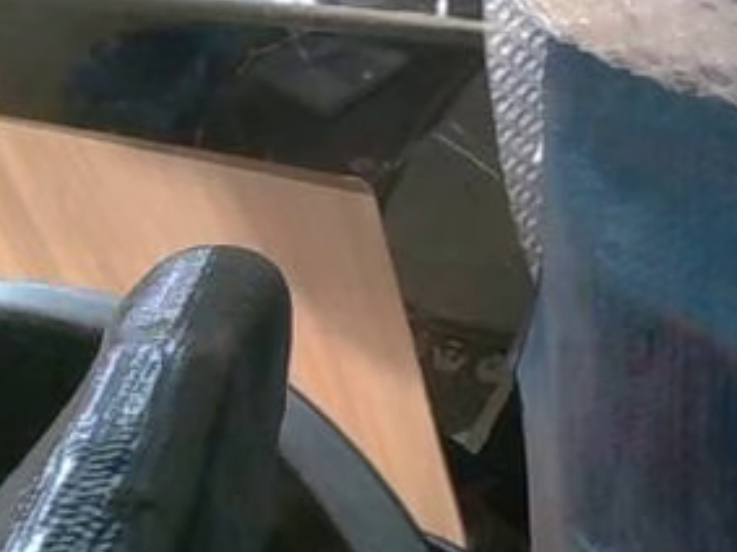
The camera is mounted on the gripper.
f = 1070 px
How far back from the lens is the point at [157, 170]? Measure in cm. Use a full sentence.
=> From the lens, the point at [157, 170] is about 59 centimetres away.
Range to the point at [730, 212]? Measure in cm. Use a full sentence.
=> From where the picture was taken, the point at [730, 212] is about 26 centimetres away.
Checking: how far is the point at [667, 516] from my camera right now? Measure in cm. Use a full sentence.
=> The range from the camera to the point at [667, 516] is 36 centimetres.
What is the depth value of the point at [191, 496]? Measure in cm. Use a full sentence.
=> Relative to the camera, the point at [191, 496] sits at a depth of 7 centimetres.
